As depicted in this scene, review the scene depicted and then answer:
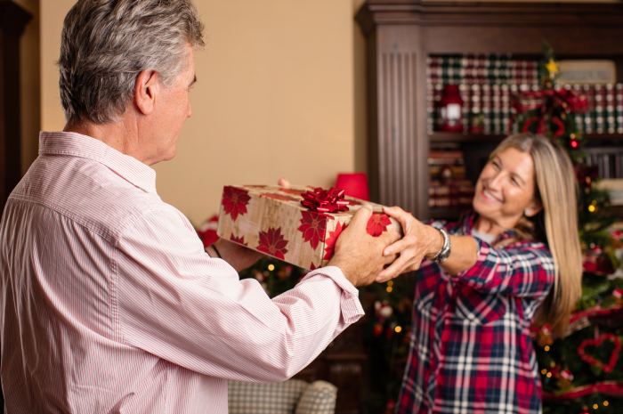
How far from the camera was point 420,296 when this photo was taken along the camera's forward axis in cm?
179

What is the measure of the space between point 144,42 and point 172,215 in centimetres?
30

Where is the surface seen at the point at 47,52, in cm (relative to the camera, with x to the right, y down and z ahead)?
(-161, -94, 292)

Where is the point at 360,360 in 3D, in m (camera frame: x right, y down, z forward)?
(0.27, 0.85, 2.67)

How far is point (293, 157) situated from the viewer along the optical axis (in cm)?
313

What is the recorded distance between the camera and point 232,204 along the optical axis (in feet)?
4.47

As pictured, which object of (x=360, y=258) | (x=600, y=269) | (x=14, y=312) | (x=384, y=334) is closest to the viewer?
(x=14, y=312)

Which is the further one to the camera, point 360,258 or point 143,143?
point 360,258

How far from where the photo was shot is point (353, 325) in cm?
269

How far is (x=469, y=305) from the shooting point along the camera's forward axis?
5.23ft

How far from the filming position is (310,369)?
2.66 metres

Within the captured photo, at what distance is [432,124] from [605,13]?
4.16ft

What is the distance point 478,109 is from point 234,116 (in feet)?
5.15

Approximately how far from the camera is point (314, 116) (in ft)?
10.2

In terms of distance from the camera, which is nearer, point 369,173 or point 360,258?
point 360,258

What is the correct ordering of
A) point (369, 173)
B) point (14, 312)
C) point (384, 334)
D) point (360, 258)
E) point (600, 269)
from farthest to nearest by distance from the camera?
point (369, 173)
point (384, 334)
point (600, 269)
point (360, 258)
point (14, 312)

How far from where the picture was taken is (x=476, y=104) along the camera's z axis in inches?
122

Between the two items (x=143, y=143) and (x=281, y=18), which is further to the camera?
(x=281, y=18)

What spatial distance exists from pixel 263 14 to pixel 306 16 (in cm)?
27

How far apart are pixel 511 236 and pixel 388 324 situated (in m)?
1.20

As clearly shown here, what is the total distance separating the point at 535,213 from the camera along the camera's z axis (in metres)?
1.75

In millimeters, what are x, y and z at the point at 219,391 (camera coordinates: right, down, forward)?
(-176, 352, 917)

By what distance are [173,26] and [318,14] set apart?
96.8 inches
